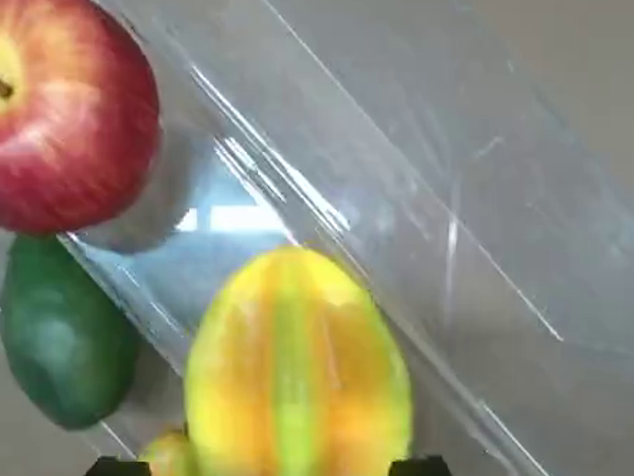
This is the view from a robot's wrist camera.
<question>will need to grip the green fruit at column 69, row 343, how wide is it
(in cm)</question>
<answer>5.3 centimeters.</answer>
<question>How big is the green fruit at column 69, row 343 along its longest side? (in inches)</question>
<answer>3.0 inches.</answer>
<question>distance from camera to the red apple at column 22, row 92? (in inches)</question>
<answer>6.1 inches.</answer>
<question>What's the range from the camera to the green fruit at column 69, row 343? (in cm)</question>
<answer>23.6 centimeters.</answer>
